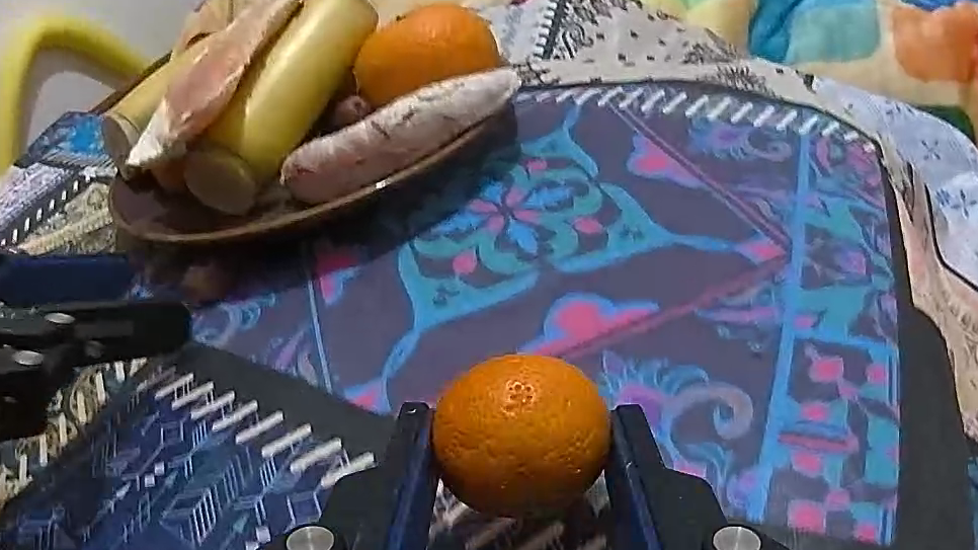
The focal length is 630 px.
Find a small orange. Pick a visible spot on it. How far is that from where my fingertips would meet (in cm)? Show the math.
Where the fingertips would meet: pixel (520, 447), depth ≈ 12.9 cm
Small orange: pixel (519, 431), depth ≈ 10.4 cm
Ahead = object depth - fingertip depth = 10.4 - 12.9 = -2.5 cm
Right of the fingertips ≈ 0.0 cm
Down from the fingertips ≈ -1.0 cm
Distance = √(ahead² + right² + down²) = √((-2.5)² + 0.0² + (-1.0)²) = 2.7 cm
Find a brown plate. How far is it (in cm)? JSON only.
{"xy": [148, 212], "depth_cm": 23.4}
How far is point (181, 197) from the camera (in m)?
0.250
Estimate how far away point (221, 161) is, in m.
0.214
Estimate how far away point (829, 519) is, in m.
0.119
